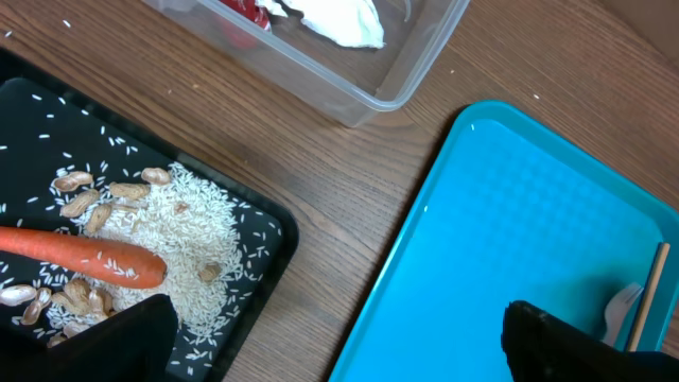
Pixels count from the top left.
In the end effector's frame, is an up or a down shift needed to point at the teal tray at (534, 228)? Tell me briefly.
It's down in the gripper's frame.
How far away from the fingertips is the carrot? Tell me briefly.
25 cm.
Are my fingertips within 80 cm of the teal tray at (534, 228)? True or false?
True.
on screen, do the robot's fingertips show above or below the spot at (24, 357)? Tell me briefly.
In the photo, the robot's fingertips are above the spot at (24, 357).
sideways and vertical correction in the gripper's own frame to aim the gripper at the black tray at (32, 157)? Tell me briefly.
Move 24 cm left and 2 cm down.
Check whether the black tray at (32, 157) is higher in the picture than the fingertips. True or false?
True.
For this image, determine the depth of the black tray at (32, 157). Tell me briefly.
The black tray at (32, 157) sits about 27 cm away.
